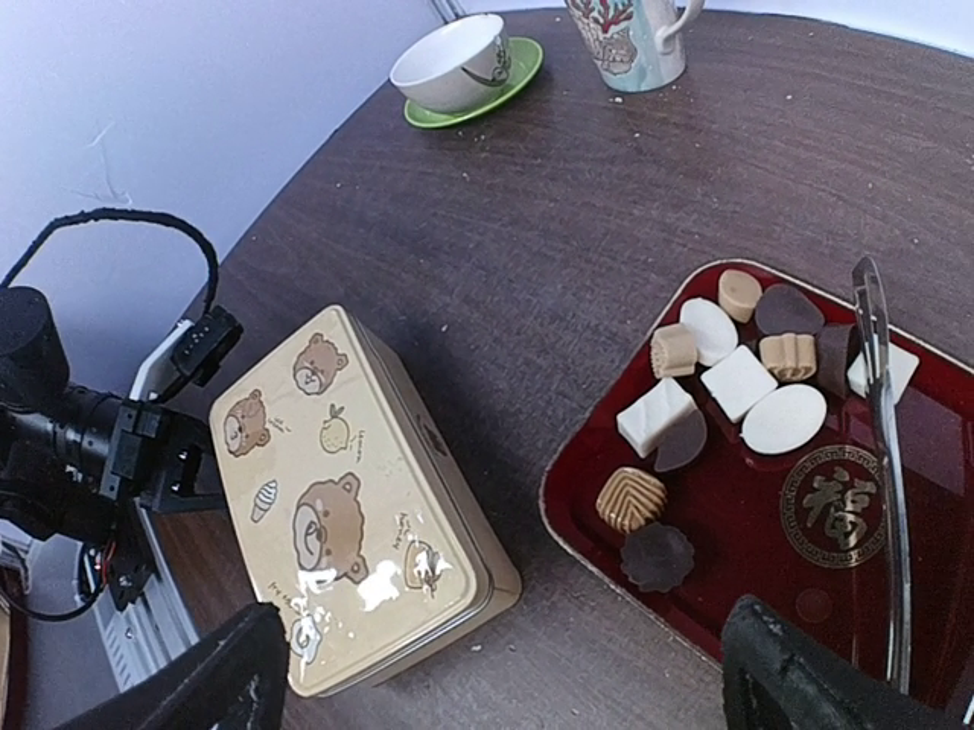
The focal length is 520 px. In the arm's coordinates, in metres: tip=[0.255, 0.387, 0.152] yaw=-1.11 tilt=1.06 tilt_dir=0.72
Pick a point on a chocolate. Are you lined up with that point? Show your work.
Chocolate: pixel (717, 371)
Going straight down, the gripper lands at: (635, 645)
Gap right in the picture: about 0.057 m
Gap up in the picture: about 0.112 m
Picture right, in the arm's axes = (cos(yaw), sin(yaw)) = (cos(-1.11), sin(-1.11)) = (0.445, -0.896)
Picture up, in the arm's axes = (-sin(yaw), cos(yaw)) = (0.896, 0.445)
Move = gap right * picture right + gap up * picture up = 0.057 * (0.445, -0.896) + 0.112 * (0.896, 0.445) = (0.126, -0.001) m
New position = tip + move = (0.255, 0.387) + (0.126, -0.001) = (0.381, 0.386) m
Length of the move = sqrt(0.126^2 + (-0.001)^2) = 0.126 m
Lined up (within 0.02 m)? 0.126 >= 0.02, so no
